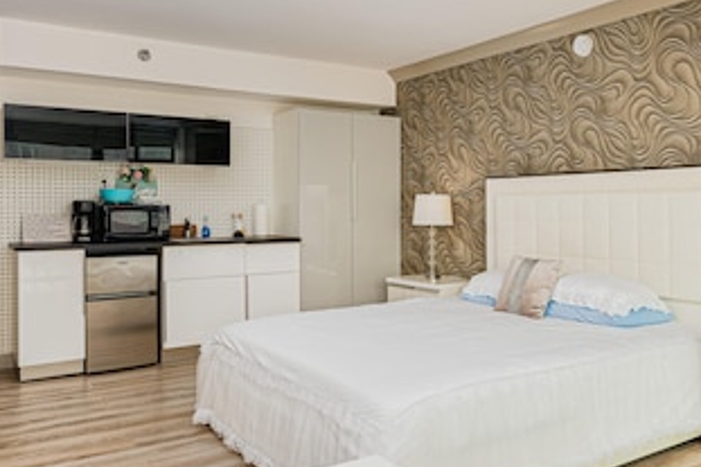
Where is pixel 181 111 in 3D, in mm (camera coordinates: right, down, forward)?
(-1415, -1066, 6335)

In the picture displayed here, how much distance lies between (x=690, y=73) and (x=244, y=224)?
13.7 feet

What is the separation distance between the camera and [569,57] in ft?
15.1

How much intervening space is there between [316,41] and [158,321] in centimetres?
249

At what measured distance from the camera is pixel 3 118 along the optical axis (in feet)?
18.1

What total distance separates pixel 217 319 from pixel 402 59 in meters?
2.69

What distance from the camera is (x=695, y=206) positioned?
3.59m

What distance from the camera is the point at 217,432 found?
383 centimetres

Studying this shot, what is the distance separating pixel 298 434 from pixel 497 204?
2.79 meters

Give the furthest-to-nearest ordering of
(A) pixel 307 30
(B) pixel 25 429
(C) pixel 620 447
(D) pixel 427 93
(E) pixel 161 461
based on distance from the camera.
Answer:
(D) pixel 427 93, (A) pixel 307 30, (B) pixel 25 429, (E) pixel 161 461, (C) pixel 620 447

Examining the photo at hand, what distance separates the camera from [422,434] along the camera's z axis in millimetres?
2533

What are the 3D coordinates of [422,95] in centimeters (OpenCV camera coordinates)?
(67, -125, 623)

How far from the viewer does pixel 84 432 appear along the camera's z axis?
407 centimetres

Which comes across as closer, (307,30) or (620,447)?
(620,447)

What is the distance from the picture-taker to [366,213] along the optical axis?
21.2 ft

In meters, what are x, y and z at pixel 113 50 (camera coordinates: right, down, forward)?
(-1.67, -1.34, 5.39)

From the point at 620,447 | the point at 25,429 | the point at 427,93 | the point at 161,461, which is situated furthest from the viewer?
the point at 427,93

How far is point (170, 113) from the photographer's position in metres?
6.29

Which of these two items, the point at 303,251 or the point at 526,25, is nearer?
the point at 526,25

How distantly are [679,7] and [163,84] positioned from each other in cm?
382

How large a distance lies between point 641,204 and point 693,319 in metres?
0.74

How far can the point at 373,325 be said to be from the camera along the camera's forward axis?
3.82 metres

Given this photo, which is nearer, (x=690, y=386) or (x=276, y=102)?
(x=690, y=386)
